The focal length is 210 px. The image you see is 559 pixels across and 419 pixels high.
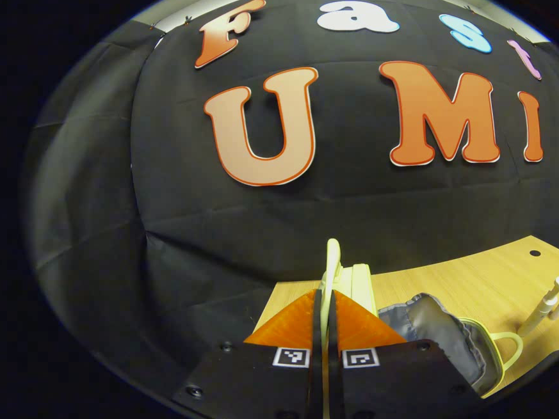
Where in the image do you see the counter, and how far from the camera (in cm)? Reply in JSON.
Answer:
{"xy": [478, 274], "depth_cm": 40.7}

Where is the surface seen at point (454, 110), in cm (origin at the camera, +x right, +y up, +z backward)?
(44.8, 31.0, -33.4)

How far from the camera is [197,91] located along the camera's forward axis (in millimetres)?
473

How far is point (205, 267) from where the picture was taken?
2.385ft

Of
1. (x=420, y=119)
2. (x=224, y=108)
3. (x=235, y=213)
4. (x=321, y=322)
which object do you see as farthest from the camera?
(x=235, y=213)

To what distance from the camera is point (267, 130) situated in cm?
49.2

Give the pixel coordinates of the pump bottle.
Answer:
(545, 306)

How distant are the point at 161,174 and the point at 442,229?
0.94 meters

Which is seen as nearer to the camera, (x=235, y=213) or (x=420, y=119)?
(x=420, y=119)

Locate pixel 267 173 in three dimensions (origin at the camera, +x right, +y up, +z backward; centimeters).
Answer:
(-3.4, 10.8, -53.1)

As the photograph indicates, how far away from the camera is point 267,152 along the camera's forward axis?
1.684ft

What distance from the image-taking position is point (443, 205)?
1.508 feet

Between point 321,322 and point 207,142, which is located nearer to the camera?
point 321,322

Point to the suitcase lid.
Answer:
(360,283)

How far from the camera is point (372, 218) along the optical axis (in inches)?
20.90

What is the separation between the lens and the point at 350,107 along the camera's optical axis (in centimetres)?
41.6

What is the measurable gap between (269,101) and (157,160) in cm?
42.8

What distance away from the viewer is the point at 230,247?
2.192 feet

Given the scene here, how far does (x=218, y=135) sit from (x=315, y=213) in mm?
368

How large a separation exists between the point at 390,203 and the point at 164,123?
753 mm
